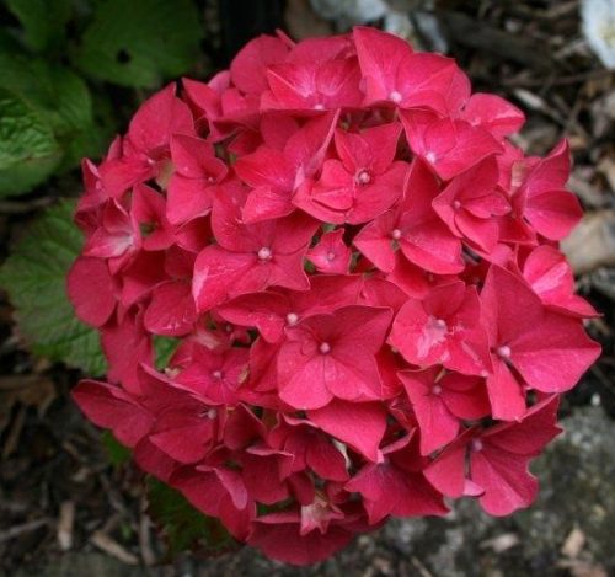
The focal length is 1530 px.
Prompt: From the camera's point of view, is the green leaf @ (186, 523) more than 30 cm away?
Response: Yes.

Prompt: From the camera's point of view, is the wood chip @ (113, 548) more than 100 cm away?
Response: No.

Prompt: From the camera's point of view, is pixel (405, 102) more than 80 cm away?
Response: No.

